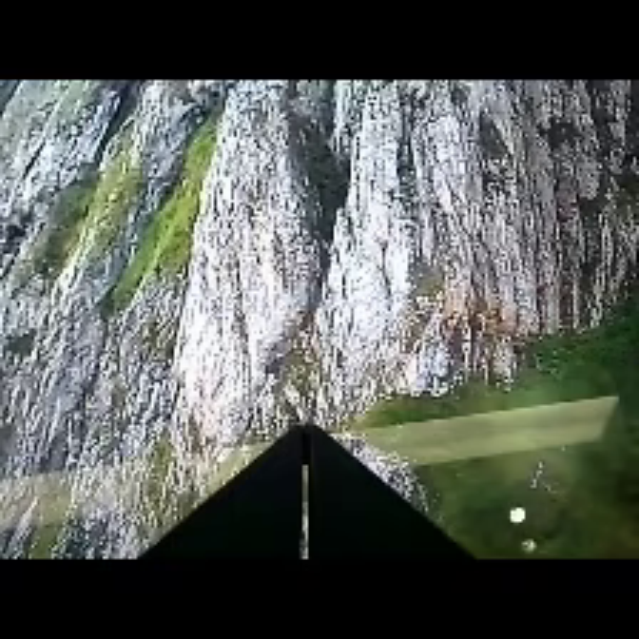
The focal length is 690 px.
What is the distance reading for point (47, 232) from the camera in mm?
364

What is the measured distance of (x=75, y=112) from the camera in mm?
363

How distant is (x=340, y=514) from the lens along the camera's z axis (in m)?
0.112

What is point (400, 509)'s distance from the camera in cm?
11.3

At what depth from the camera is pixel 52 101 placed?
1.189 feet

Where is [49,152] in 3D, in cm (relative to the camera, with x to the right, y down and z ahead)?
(-13.2, -9.5, 36.5)

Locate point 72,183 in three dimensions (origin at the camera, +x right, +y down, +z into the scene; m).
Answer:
(-0.120, -0.078, 0.365)

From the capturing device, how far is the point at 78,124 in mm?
364

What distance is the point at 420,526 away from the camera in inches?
4.22

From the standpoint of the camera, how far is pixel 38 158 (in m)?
0.365

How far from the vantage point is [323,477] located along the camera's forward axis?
129 mm

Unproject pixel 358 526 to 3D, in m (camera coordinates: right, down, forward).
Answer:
(0.009, 0.030, 0.106)
